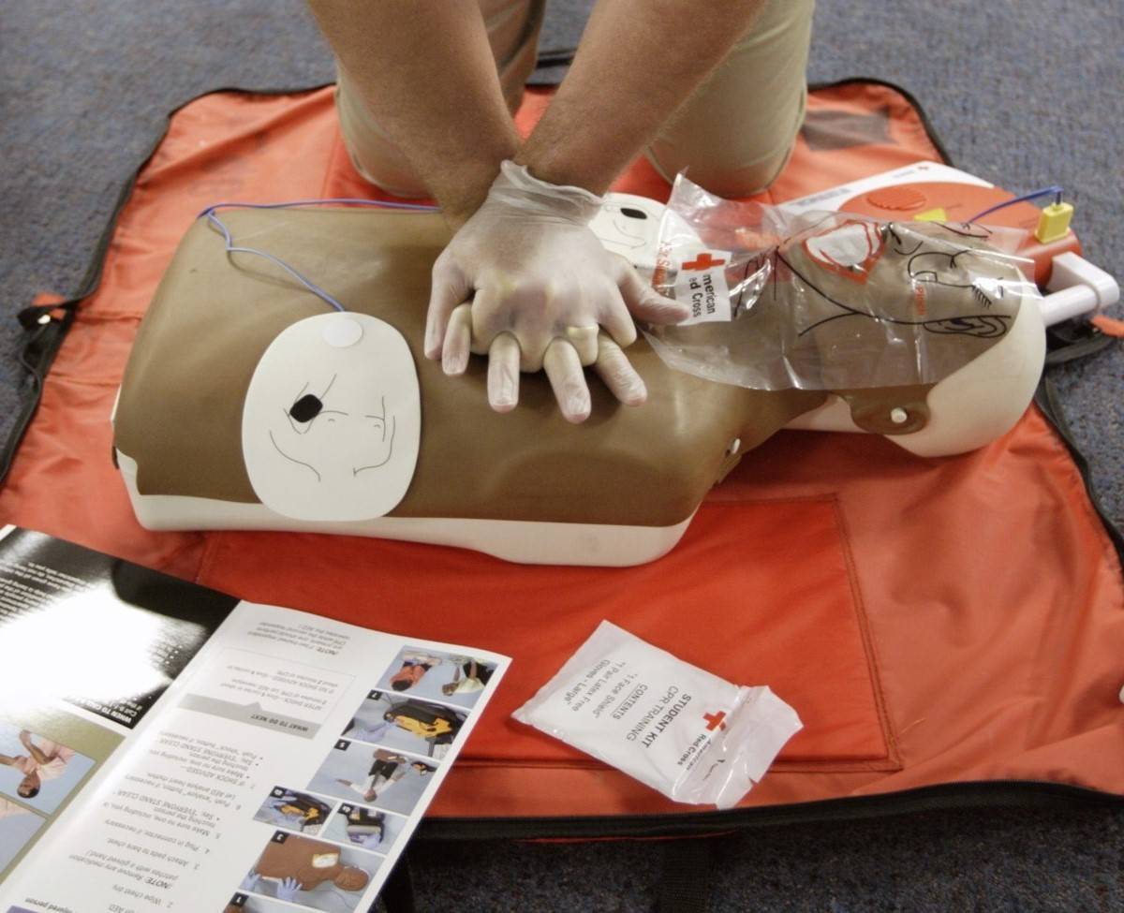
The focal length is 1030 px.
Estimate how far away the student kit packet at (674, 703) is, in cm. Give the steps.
Opposite edges: (564, 662), (769, 768)
Real span ≈ 17.3 cm
Span in the image = √((769 − 564)² + (768 − 662)²) = 231 px
Distance from the camera = focal length × real span ÷ span in the image = 1030 × 17.3 ÷ 231 = 77.1 cm
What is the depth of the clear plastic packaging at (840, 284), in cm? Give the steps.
Opposite edges: (654, 266), (1014, 323)
Real span ≈ 30.3 cm
Span in the image = √((1014 − 654)² + (323 − 266)²) = 364 px
Distance from the camera = focal length × real span ÷ span in the image = 1030 × 30.3 ÷ 364 = 85.7 cm
